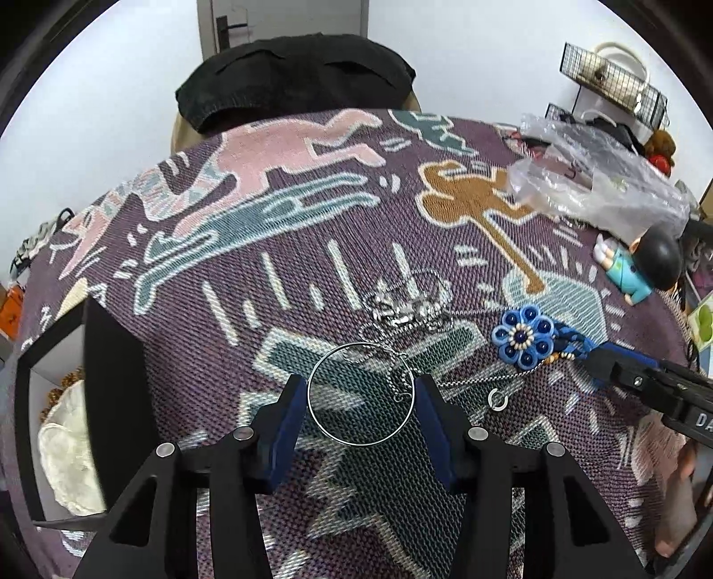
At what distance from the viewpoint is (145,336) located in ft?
0.485

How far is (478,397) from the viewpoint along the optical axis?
13.5cm

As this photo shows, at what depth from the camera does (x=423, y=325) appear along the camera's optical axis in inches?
6.28

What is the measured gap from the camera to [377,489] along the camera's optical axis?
109 mm

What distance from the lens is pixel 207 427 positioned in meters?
0.121

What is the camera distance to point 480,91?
0.674 m

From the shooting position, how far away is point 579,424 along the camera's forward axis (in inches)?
4.74

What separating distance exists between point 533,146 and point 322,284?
0.379 meters

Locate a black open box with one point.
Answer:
(58, 401)

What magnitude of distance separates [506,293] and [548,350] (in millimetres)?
63

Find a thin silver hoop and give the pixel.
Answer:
(361, 394)

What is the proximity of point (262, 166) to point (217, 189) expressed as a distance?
0.182ft

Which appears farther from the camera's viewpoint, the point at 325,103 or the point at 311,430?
the point at 325,103

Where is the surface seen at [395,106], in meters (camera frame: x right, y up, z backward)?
(0.069, 0.381, -0.408)

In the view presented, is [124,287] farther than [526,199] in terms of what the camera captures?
No

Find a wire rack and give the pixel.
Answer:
[611, 80]

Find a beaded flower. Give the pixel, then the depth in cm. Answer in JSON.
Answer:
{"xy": [524, 336], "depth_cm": 13.5}

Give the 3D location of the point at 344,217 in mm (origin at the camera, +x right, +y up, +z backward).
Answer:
(-11, 73, -209)

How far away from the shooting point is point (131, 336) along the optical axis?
0.129 metres

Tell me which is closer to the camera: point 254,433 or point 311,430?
point 254,433

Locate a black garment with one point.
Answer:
[290, 76]

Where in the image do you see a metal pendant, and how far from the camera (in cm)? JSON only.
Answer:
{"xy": [403, 310], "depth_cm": 16.5}

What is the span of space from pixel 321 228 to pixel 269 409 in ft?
0.485
